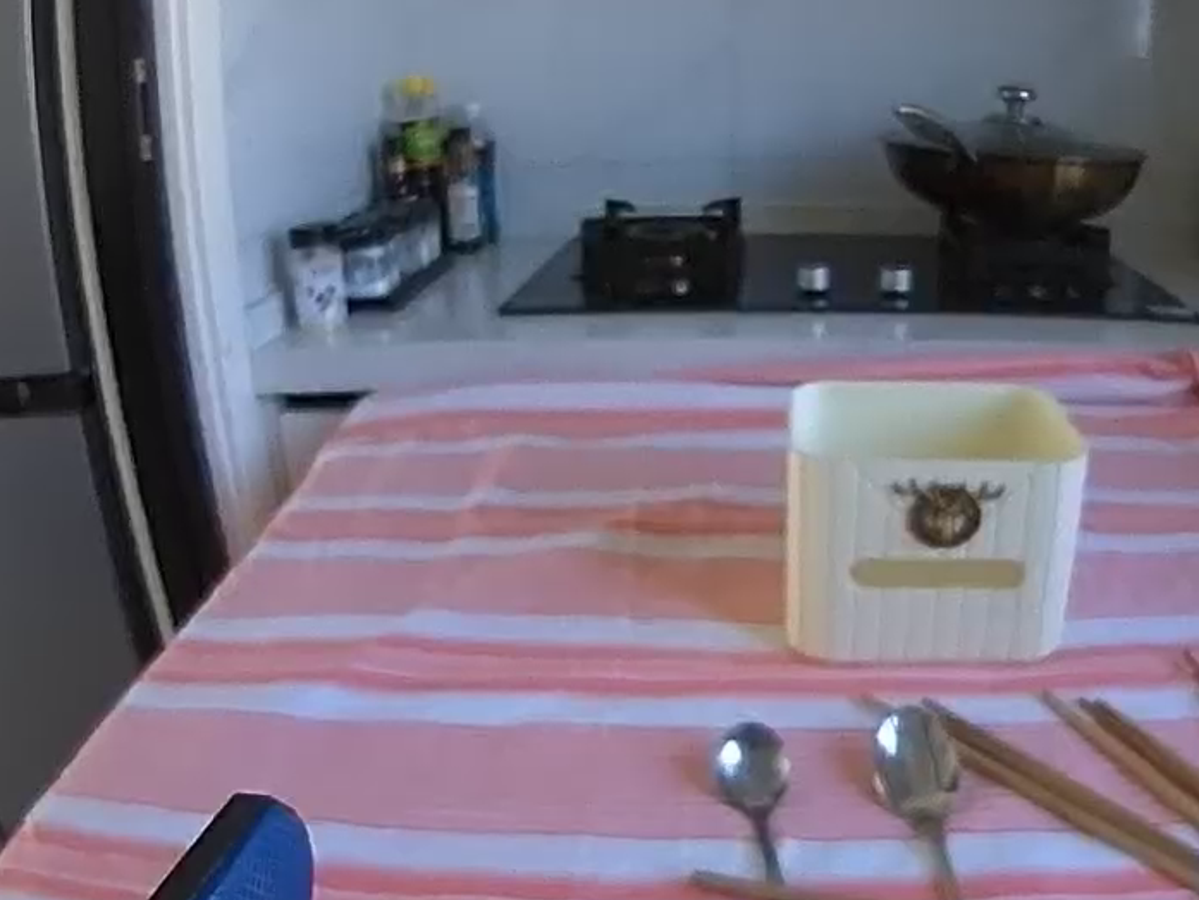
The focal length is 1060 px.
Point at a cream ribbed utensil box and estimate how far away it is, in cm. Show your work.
Position in the image: (931, 523)
Edges: (786, 519), (1077, 526)
Size in the image = sqrt((1077 - 786)**2 + (526 - 519)**2) = 291 px
Physical size ~ 15.7 cm
Distance from the camera = focal length * physical size / size in the image = 1060 * 15.7 / 291 = 57.2 cm
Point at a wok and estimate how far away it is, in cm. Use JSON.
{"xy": [1007, 174], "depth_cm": 108.9}
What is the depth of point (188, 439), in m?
0.962
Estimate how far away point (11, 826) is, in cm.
123.1
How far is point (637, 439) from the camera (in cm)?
89.1
